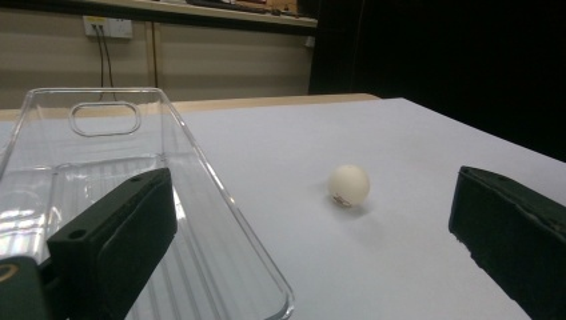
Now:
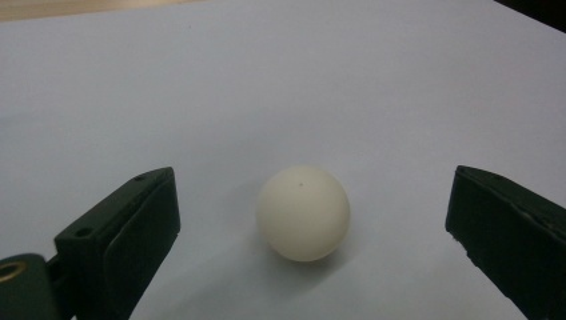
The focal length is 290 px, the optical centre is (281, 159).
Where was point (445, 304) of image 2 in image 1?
[418, 229]
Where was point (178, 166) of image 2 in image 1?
[280, 175]
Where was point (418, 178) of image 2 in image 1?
[399, 187]
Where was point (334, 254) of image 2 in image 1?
[363, 210]
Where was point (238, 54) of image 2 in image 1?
[292, 132]
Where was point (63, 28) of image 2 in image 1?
[197, 117]
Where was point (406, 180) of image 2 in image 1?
[393, 187]
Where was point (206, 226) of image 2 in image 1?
[301, 196]
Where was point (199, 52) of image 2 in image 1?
[272, 131]
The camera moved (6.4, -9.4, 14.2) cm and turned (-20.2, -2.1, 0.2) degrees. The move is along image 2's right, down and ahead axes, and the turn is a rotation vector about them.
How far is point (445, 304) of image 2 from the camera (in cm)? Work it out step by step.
Match in image 1: (418, 229)
Lens distortion: small
Corrected for the turn = (418, 229) rotated by (20.2, 2.1, -0.2) degrees = (428, 125)
Parallax in y = 125 - 304 = -179 px
Pixels from centre = 125 - 159 = -34 px
Depth = (focal length * move down - pixels from centre * move ahead) / parallax = (290 * (-9.4) - (-34) * 14.2) / (-179) = (-2726 - (-482.8)) / (-179) = -2243.2 / (-179) = 12.5 cm
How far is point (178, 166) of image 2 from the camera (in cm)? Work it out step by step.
Match in image 1: (280, 175)
Lens distortion: small
Corrected for the turn = (280, 175) rotated by (20.2, 2.1, -0.2) degrees = (291, 70)
Parallax in x = 291 - 178 = 113 px
Pixels from centre = 291 - 281 = 10 px
Depth = (focal length * move right - pixels from centre * move ahead) / parallax = (290 * 6.4 - 10 * 14.2) / 113 = (1856 - 142) / 113 = 1714 / 113 = 15.2 cm
